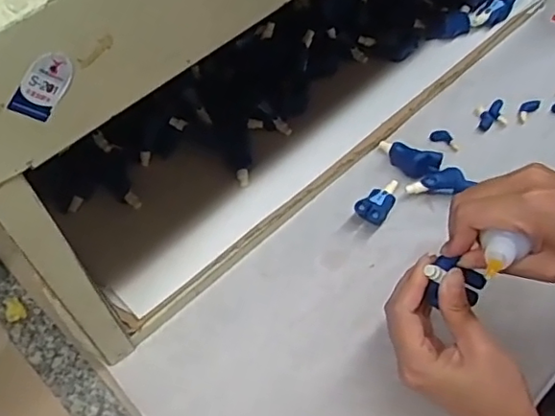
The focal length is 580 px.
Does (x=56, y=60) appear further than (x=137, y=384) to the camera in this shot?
No

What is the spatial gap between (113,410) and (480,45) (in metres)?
0.474

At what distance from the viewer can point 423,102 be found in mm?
548

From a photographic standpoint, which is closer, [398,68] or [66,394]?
[66,394]

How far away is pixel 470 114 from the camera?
0.548 meters

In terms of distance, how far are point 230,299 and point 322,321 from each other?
73mm

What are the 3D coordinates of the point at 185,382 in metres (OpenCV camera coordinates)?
(-0.065, 0.124, 0.414)

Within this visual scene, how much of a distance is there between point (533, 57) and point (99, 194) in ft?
1.441

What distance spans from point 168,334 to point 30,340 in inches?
4.09

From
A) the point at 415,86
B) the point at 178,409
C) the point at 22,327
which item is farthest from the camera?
the point at 415,86

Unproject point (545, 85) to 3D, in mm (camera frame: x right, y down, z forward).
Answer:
(261, -119, 569)

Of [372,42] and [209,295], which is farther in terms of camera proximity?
[372,42]

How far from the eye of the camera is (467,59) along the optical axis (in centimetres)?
57.1

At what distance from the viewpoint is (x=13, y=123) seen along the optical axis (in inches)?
9.53

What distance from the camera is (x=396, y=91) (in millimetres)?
561

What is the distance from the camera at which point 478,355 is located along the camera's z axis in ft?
1.135

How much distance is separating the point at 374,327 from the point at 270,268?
94 mm

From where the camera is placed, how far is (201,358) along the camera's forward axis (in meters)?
0.427

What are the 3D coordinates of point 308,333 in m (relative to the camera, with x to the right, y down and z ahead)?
(0.023, 0.093, 0.435)

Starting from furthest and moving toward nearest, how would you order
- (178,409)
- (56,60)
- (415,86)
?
(415,86) → (178,409) → (56,60)

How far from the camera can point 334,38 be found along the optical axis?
563 millimetres

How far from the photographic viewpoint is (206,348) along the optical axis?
16.99 inches

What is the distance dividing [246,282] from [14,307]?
17.8cm
